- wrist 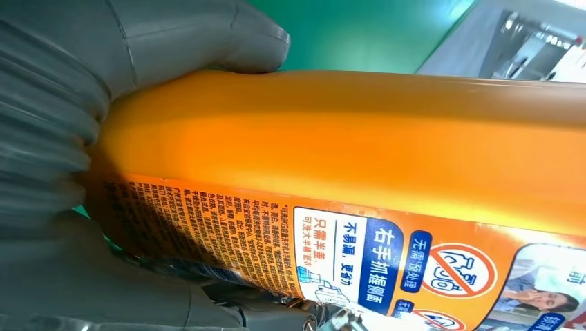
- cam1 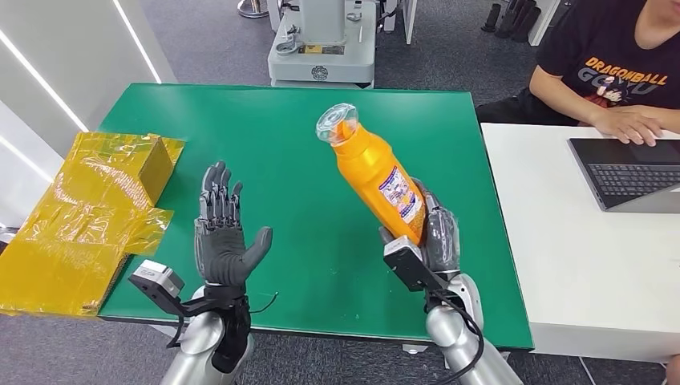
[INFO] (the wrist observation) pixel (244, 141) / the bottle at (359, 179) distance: 3.1 centimetres
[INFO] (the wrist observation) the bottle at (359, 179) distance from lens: 7.1 centimetres
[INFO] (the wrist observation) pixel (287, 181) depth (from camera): 7.5 centimetres
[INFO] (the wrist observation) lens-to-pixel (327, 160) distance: 7.2 centimetres
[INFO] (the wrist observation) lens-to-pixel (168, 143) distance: 8.3 centimetres
